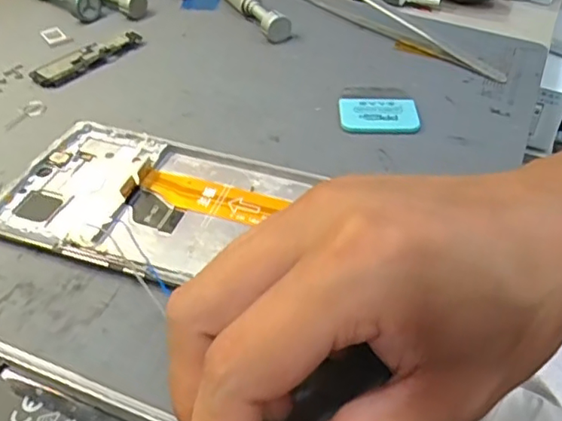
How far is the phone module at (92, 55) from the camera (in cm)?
32.3
